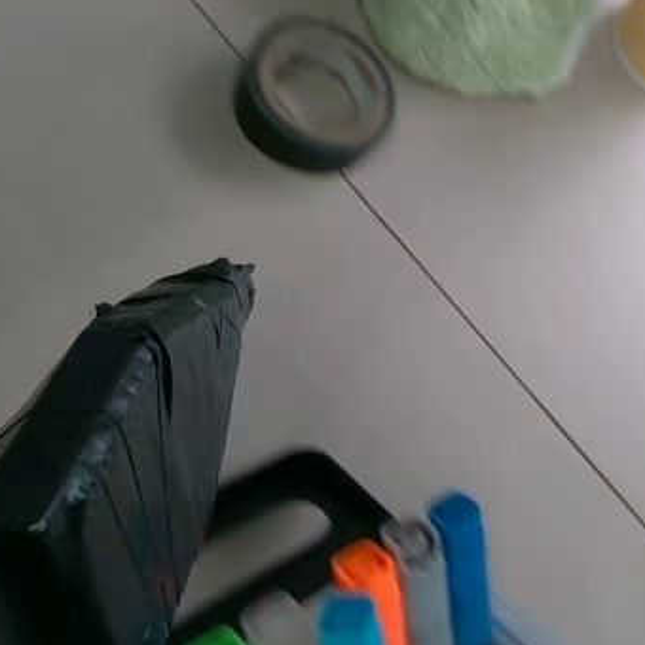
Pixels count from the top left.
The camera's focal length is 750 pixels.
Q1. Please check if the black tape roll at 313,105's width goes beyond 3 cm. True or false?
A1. true

